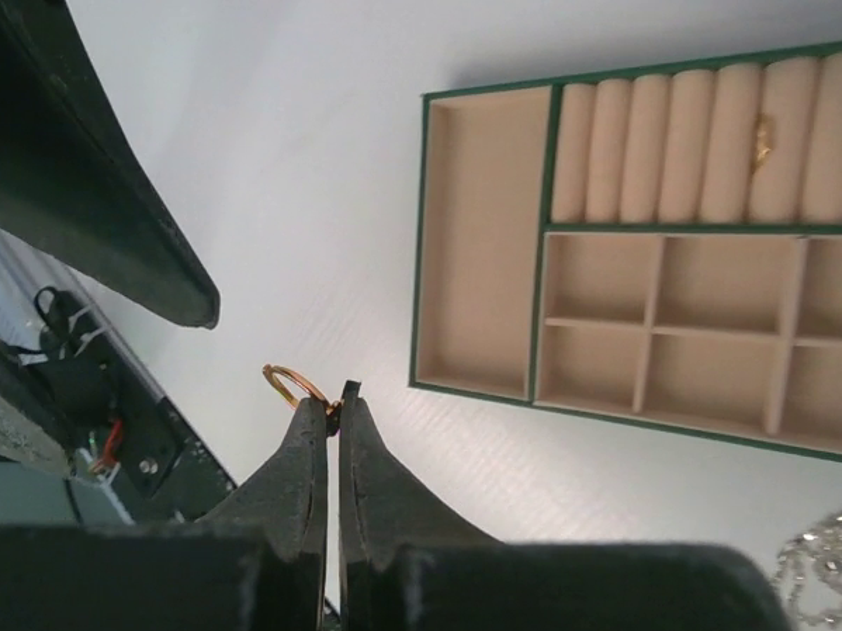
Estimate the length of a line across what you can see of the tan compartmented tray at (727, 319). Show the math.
Real size ≈ 15.3 cm
Opposite edges: (671, 66), (671, 427)
Size in pixels = 427 − 66 = 361 px
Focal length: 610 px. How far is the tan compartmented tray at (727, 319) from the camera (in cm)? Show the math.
Distance from the camera = focal length × real size / size in pixels = 610 × 15.3 / 361 = 25.9 cm
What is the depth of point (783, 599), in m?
0.262
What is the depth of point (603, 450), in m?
0.299
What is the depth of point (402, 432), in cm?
36.5
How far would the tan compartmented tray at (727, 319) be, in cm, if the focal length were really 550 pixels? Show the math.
Distance from the camera = focal length × real size / size in pixels = 550 × 15.3 / 361 = 23.3 cm
